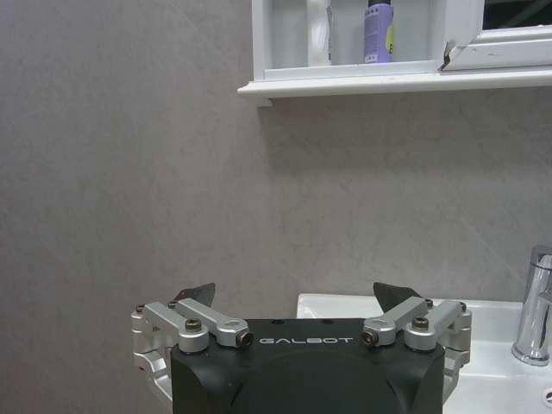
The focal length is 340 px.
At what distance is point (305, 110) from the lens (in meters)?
0.621

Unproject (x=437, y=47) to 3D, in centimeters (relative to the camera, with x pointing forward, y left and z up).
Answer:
(50.1, -23.9, 24.5)

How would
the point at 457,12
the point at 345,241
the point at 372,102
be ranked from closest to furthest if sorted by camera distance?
the point at 457,12
the point at 372,102
the point at 345,241

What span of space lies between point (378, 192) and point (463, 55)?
253 millimetres

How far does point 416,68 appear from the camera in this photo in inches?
19.06

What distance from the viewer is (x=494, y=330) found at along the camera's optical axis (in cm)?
60.5

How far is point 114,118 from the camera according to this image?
2.251 ft

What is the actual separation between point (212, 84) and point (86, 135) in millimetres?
293

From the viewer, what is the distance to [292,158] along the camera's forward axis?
0.640 metres

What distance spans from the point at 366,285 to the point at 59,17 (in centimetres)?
81.0

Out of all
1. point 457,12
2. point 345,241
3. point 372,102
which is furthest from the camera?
point 345,241

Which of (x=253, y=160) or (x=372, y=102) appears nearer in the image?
(x=372, y=102)

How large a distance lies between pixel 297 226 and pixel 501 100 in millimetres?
413

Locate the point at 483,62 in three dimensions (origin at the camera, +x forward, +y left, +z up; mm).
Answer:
(462, -284, 206)

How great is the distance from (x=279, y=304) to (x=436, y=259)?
0.318 m

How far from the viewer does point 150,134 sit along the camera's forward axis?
67.9cm

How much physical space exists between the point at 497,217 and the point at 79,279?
0.868m

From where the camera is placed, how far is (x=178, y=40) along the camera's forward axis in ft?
2.095

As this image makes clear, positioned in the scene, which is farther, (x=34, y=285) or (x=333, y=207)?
(x=34, y=285)

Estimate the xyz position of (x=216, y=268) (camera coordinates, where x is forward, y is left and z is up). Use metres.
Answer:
(0.706, 0.127, -0.118)

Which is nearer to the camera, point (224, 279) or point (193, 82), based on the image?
point (193, 82)

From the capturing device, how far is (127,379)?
0.793 metres

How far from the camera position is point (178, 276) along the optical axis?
723mm
